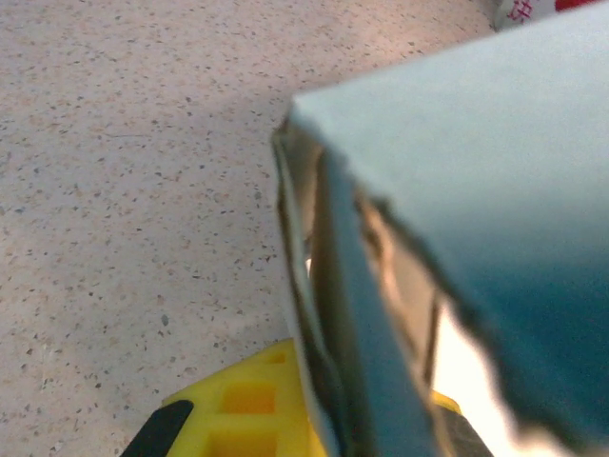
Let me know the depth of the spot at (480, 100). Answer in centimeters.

In camera coordinates, the spot at (480, 100) has a depth of 26.4 cm.

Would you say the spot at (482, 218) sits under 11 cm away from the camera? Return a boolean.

False

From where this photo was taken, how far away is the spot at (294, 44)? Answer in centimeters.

From where the picture was taken, the spot at (294, 44) is about 26.8 cm away.

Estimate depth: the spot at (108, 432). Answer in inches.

The spot at (108, 432) sits 6.6 in from the camera.

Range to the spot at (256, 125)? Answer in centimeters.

The camera sees the spot at (256, 125) at a depth of 23.9 cm.

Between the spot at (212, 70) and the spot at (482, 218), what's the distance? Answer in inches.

In the real scene, the spot at (212, 70) and the spot at (482, 218) are separated by 7.8 in, point to point.

